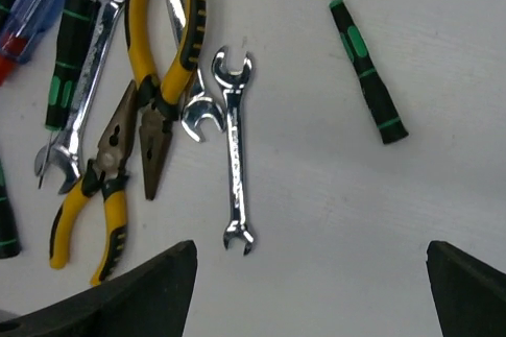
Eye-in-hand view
<question>If a loop walks image rows from top to bottom, which of the black-and-green screwdriver at [376, 93] or the yellow-and-black pliers at [104, 176] does it hit first?
[a] the yellow-and-black pliers [b] the black-and-green screwdriver</question>
<answer>[b] the black-and-green screwdriver</answer>
<question>After a 90-degree clockwise rotation of the image, is the black-and-green screwdriver at [376, 93] positioned above or below the yellow-and-black pliers at [104, 176]?
[a] below [b] above</question>
<answer>[a] below</answer>
<question>If this photo were mirrored horizontally, would the yellow-and-black pliers at [104, 176] appear to the right or left of the long wrench at [201, 106]?
[a] left [b] right</question>
<answer>[b] right</answer>
<question>Which side edge, right or left, could the black-and-green screwdriver at [376, 93] reach only after the longer sideways trip?
[a] right [b] left</question>
<answer>[b] left</answer>
